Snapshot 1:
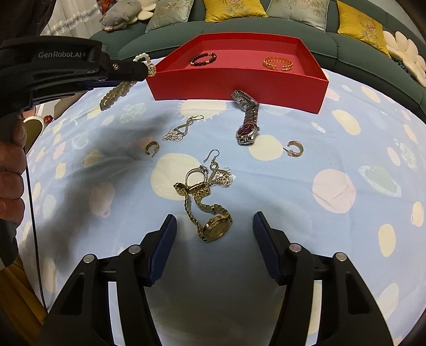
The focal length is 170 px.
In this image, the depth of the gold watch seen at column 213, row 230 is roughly 113mm.
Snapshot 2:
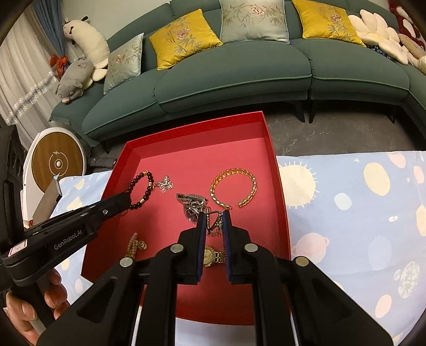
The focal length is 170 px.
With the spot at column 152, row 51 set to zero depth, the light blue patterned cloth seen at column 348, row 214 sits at -769mm.
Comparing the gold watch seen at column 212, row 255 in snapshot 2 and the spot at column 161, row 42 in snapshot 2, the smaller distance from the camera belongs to the gold watch seen at column 212, row 255 in snapshot 2.
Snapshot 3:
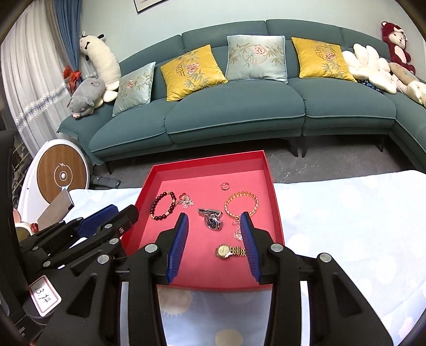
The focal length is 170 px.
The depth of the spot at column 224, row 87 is 889mm.
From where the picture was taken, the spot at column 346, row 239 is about 180mm away.
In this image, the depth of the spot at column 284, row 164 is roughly 878mm.
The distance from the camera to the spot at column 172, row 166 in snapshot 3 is 351mm.
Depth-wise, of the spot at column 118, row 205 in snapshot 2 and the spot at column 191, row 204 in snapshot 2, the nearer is the spot at column 118, row 205 in snapshot 2.
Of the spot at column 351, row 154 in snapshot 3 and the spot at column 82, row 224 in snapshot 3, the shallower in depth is the spot at column 82, row 224 in snapshot 3.
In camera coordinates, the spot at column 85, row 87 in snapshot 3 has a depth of 912mm.
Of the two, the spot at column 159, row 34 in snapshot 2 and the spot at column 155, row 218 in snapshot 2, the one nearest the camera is the spot at column 155, row 218 in snapshot 2.
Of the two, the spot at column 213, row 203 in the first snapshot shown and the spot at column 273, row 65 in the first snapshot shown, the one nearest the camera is the spot at column 213, row 203 in the first snapshot shown.
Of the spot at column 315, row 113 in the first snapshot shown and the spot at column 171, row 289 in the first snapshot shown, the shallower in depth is the spot at column 171, row 289 in the first snapshot shown.
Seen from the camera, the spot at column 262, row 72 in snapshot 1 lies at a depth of 153mm.
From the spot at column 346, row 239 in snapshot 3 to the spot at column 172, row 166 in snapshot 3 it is 356mm.
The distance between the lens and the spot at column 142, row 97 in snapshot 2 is 714mm.
